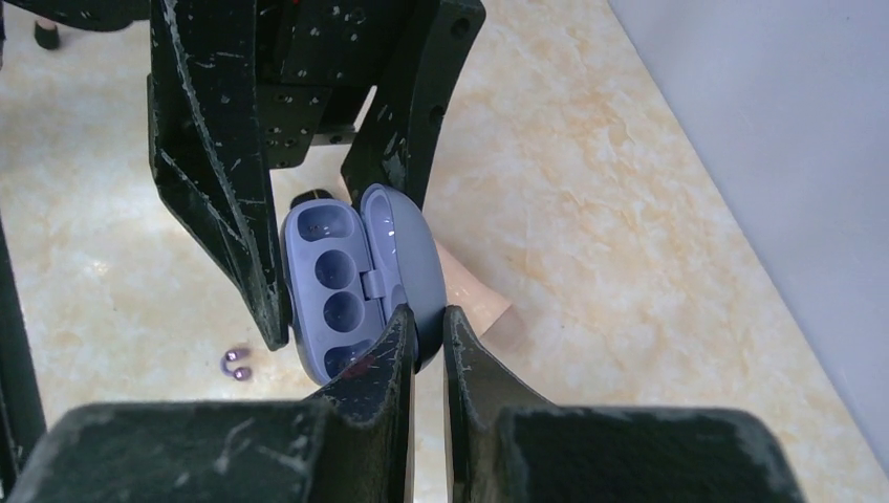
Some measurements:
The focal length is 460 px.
Operator: To grab the grey charging case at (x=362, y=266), do I steer left or right?
Options: right | left
Robot: left
Operator: Relative to my gripper, is the glossy purple earbud on the left or the right?
Options: left | right
Robot: left
Operator: Would the hand remain short of the glossy purple earbud following a 20 centimeters forward move along its axis?
Options: Yes | No
Robot: No
